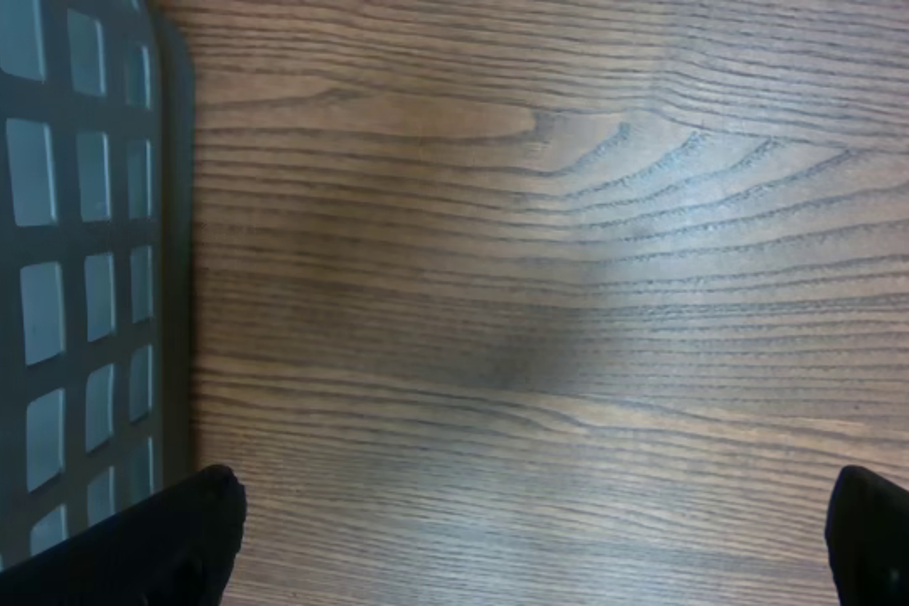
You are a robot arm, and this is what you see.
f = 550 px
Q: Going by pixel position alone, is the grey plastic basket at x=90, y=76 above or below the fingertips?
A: above
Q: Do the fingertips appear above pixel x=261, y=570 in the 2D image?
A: yes
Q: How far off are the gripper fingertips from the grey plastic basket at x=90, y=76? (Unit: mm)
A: about 170 mm
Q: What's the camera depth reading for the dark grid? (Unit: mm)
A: about 137 mm
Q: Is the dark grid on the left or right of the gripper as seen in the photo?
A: left
